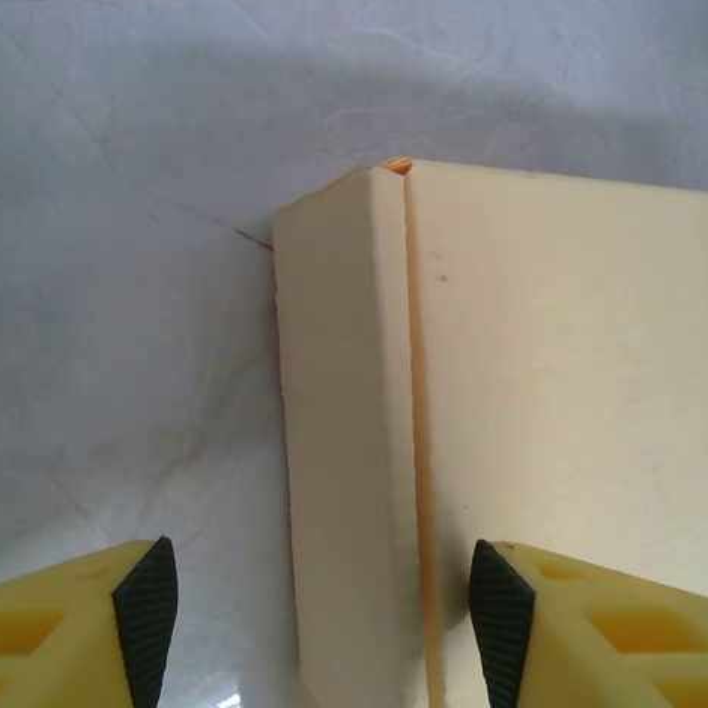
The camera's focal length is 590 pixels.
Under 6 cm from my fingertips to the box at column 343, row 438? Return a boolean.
true
